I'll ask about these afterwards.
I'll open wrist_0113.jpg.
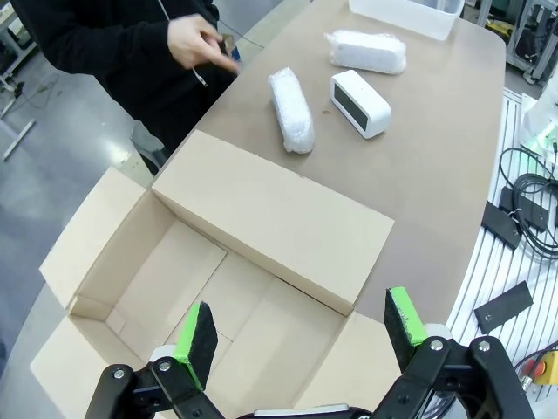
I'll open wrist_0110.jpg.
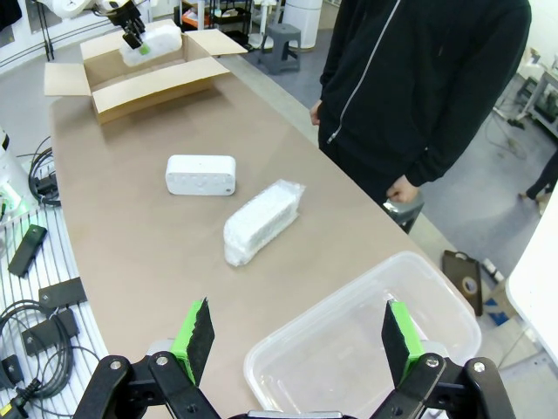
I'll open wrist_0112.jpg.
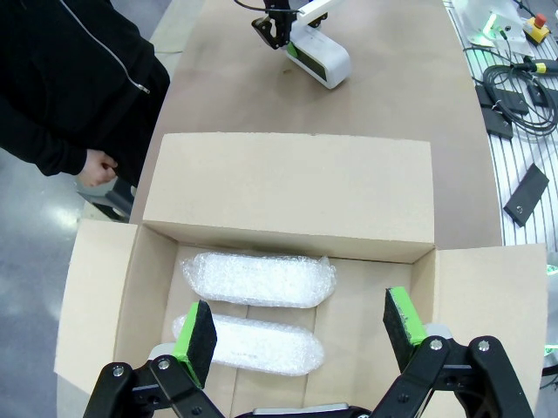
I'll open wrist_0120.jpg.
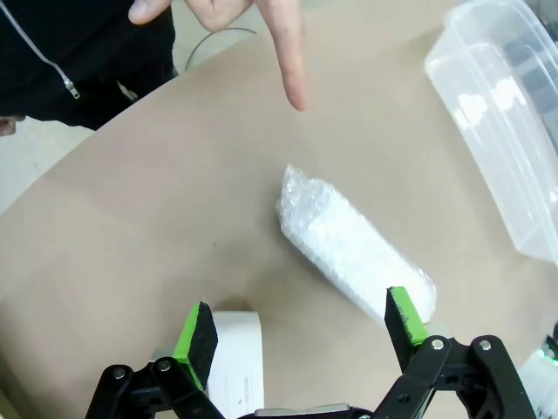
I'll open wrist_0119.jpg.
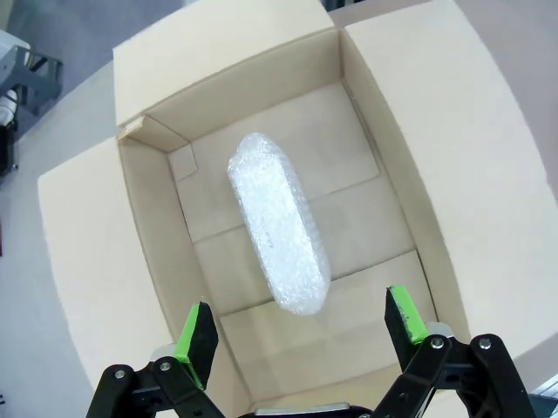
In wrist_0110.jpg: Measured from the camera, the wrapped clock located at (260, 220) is 51 centimeters away.
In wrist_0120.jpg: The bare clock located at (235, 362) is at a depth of 24 centimeters.
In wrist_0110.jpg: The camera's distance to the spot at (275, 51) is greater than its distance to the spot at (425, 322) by 209 centimeters.
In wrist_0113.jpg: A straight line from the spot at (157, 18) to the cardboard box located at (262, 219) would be 52 centimeters long.
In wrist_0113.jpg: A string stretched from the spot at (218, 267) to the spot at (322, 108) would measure 38 centimeters.
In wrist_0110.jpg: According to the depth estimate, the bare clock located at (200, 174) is 58 centimeters from the camera.
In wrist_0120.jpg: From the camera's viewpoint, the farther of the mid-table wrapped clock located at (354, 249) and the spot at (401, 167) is the spot at (401, 167).
